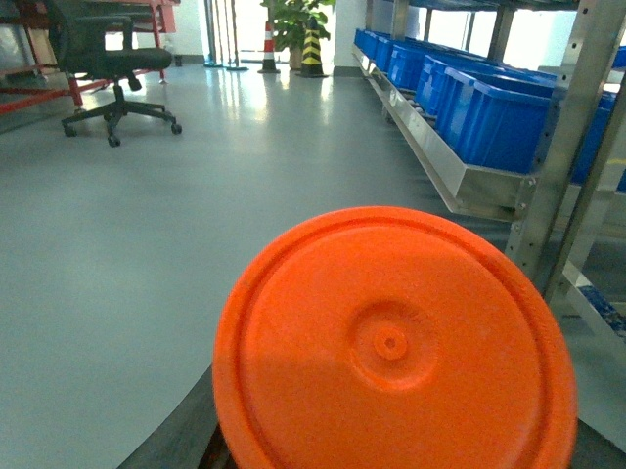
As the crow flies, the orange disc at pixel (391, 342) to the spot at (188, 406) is 0.038 m.
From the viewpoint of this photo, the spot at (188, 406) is 0.070 m away.
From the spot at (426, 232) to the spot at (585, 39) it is 0.774 m.
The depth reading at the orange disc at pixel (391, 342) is 0.066 m.
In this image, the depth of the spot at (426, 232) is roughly 0.067 m.
